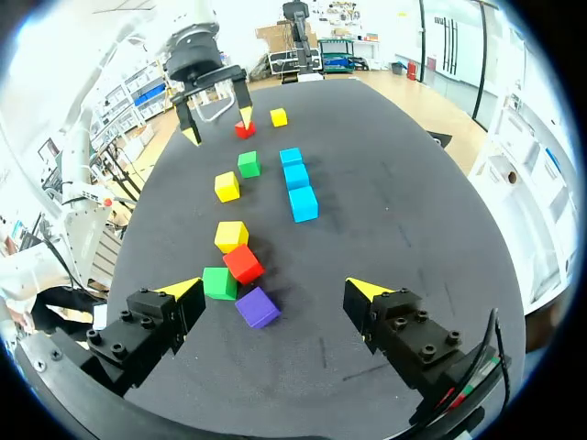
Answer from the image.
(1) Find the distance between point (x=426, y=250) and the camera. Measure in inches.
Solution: 7.4in
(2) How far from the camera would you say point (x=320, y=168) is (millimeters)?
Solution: 301mm
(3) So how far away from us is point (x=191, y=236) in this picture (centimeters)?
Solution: 26.3cm
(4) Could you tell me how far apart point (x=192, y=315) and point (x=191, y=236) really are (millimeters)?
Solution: 196mm
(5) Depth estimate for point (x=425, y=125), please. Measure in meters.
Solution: 1.625m
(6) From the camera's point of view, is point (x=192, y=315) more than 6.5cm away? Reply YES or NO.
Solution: YES
